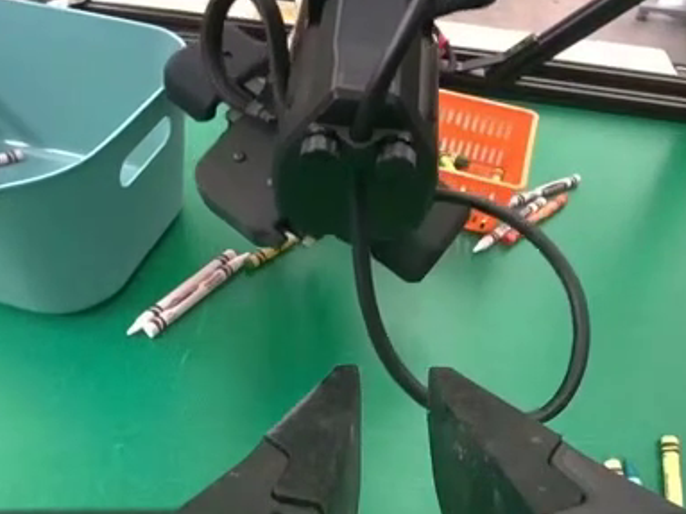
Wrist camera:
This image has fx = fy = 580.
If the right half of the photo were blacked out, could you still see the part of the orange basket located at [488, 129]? no
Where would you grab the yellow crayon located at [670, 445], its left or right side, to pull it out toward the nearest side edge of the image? right
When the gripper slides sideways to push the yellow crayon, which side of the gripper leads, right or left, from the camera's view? right
